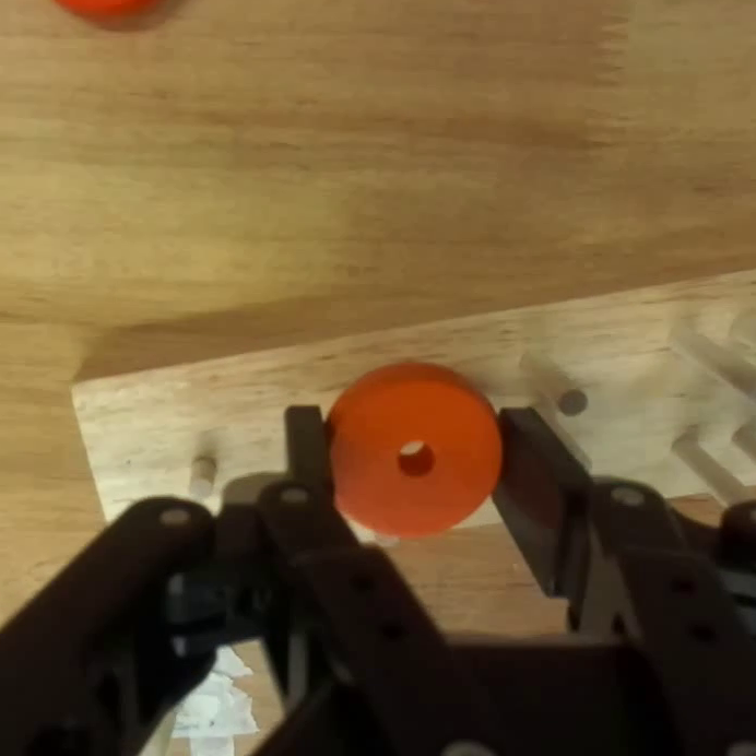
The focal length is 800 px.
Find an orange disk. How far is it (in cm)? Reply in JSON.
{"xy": [398, 416], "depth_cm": 15.6}
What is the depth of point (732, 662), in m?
0.083
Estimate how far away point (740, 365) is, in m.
0.172
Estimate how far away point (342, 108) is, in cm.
17.6
